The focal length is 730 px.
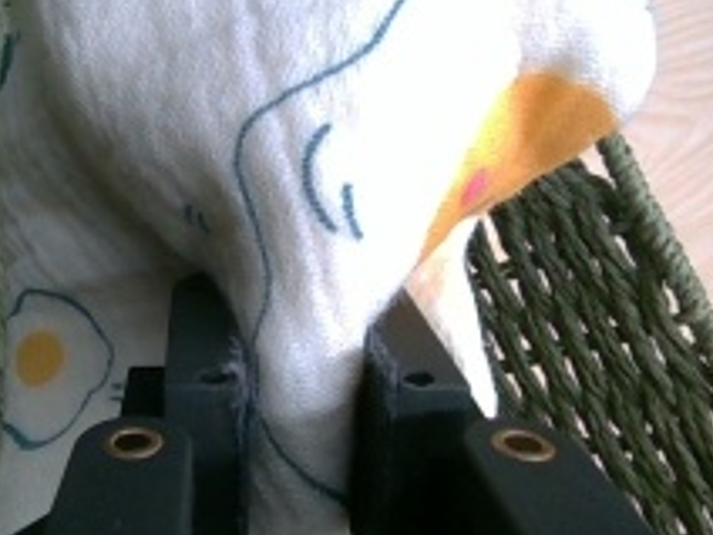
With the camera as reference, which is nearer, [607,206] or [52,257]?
[52,257]

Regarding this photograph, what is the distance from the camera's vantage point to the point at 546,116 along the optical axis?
0.320ft

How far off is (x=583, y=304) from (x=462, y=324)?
0.11 metres

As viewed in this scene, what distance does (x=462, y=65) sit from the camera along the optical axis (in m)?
0.09

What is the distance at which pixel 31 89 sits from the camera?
0.09 metres

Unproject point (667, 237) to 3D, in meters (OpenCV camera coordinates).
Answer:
(0.074, -0.007, 0.196)

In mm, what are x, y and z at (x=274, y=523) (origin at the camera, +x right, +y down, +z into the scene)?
(-10, 32, 91)

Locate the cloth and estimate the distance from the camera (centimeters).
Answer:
(314, 132), 8.4 centimeters

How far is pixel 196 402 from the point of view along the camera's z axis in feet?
0.25

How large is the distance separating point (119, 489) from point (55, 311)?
0.05 m

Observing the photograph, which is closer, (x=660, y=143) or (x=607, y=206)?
(x=607, y=206)

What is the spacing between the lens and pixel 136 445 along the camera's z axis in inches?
2.76

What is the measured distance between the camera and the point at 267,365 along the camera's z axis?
0.286ft

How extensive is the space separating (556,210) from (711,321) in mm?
46

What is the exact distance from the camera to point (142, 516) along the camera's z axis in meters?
0.06

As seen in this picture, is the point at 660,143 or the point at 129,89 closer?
the point at 129,89

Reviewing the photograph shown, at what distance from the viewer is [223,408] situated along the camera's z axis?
0.08 m
